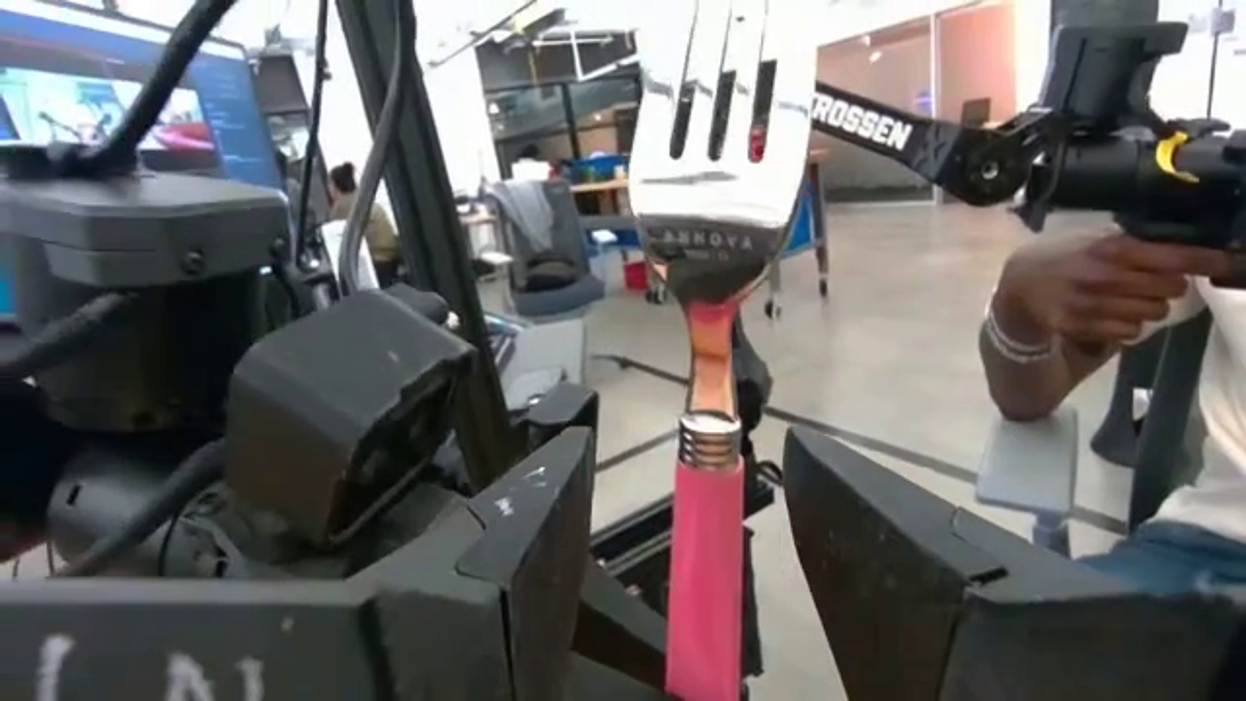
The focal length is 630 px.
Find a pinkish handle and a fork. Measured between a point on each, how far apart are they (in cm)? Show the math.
Pinkish handle: at (707, 536), depth ≈ 12.5 cm
Fork: at (711, 191), depth ≈ 10.4 cm
Difference across the image ≈ 6.3 cm
Depth difference = 12.5 - 10.4 = 2.1 cm
Straight-line distance = sqrt(difference across the image^2 + depth difference^2) = sqrt(6.3^2 + 2.1^2) = 6.6 cm
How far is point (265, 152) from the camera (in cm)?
114.9
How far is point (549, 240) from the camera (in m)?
3.49
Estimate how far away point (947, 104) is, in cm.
515.5
